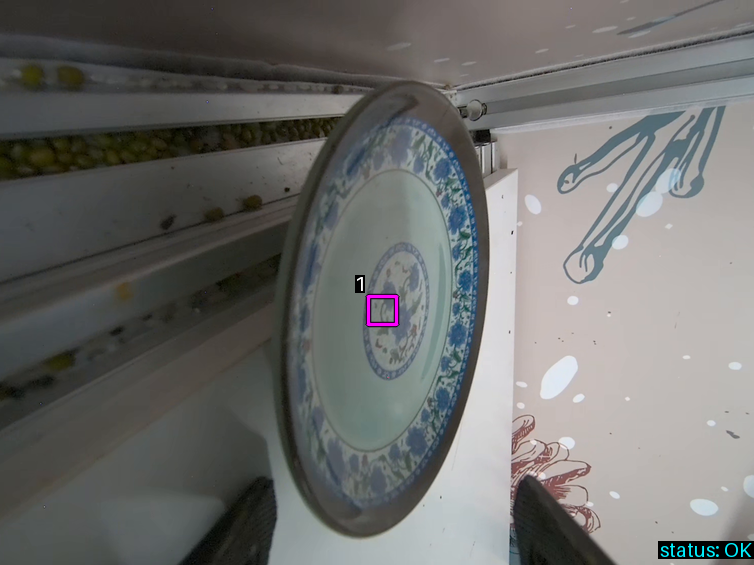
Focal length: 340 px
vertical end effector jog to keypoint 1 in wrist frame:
Up 1.0 in
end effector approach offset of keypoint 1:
2.1 in
